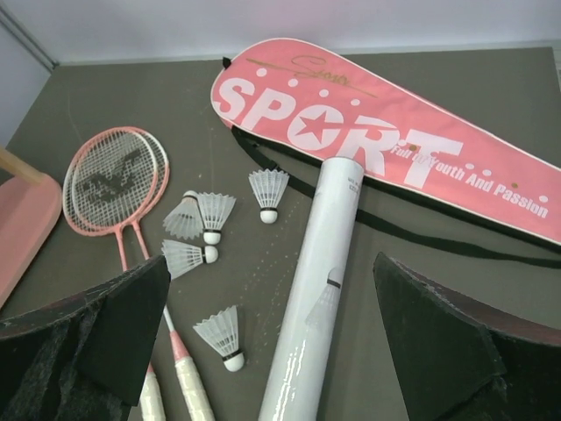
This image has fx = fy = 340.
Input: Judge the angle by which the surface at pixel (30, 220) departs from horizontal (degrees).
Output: 1
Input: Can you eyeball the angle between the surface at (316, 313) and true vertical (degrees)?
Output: 69
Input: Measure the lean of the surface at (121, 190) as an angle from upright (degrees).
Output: 88
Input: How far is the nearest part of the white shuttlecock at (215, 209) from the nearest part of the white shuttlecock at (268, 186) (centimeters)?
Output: 3.0
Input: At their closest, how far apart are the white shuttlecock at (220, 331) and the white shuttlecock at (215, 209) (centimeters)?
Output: 10.8
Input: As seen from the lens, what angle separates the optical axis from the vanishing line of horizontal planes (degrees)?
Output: 61
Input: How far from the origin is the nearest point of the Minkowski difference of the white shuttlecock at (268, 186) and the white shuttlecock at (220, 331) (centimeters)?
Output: 13.4
